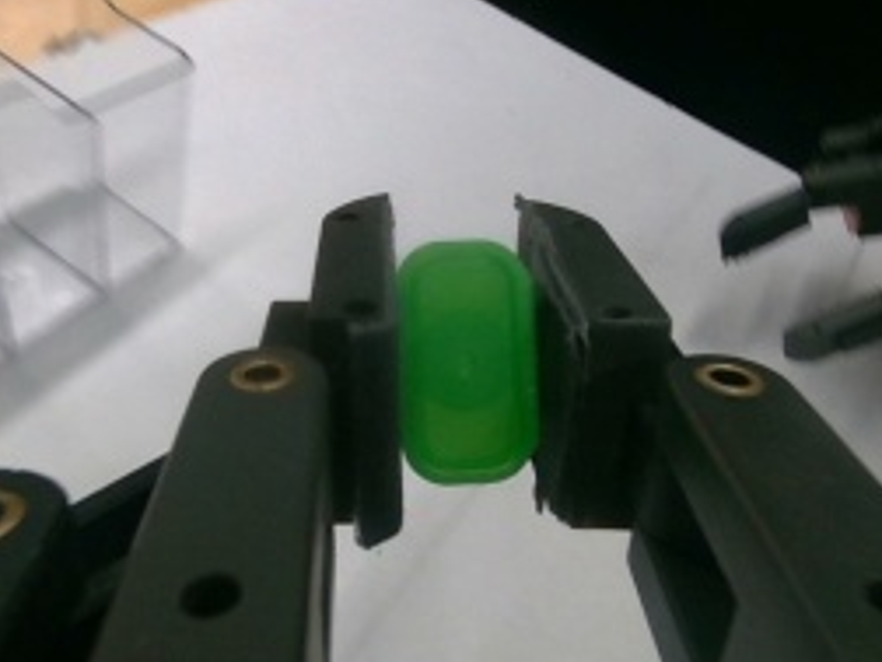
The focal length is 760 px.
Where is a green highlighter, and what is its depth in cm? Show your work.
Pixel: (467, 292)
Endpoints: (466, 242), (472, 480)
Size in pixels = √((472 - 466)² + (480 - 242)²) = 238 px
Actual size ≈ 3.0 cm
Distance = focal length × actual size / size in pixels = 760 × 3.0 / 238 = 9.6 cm
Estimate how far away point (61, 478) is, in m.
0.24
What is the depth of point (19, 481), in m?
0.07
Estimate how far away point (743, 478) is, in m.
0.06
